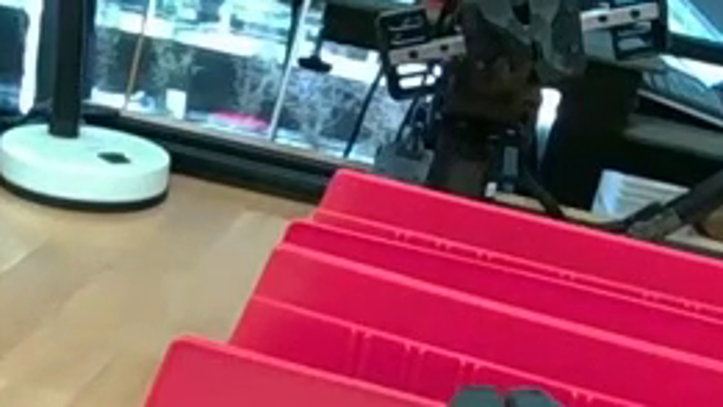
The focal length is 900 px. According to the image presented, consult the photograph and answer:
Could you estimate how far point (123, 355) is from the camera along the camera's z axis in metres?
0.462

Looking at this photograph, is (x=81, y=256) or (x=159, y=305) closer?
(x=159, y=305)

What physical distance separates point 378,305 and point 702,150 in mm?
882

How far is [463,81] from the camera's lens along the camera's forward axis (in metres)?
0.727

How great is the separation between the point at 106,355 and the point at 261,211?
0.267 metres

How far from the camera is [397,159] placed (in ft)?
2.759

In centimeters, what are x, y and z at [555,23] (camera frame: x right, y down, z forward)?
(11.8, -10.9, 55.1)

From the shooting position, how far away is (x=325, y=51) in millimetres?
1215

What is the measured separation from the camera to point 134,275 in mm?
557

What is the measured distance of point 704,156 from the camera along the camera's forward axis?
113.2cm

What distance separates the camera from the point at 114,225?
62.5cm

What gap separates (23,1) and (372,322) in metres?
3.493

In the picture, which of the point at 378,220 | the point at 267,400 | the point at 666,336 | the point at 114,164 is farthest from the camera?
the point at 114,164

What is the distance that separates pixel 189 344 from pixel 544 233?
0.861ft

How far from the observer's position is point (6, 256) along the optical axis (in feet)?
1.806

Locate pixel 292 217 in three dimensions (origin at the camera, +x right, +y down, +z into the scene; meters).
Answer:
(-0.054, 0.012, 0.708)

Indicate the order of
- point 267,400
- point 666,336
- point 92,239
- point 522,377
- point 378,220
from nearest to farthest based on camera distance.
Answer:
point 267,400 → point 522,377 → point 666,336 → point 378,220 → point 92,239

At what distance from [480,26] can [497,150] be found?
0.221 metres

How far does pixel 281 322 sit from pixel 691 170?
35.32 inches

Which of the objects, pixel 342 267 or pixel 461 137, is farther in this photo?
pixel 461 137

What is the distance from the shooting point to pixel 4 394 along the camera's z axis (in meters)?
0.411

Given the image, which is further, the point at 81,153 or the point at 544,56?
the point at 81,153

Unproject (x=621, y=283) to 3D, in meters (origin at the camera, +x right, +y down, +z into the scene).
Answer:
(0.143, 0.044, 0.485)
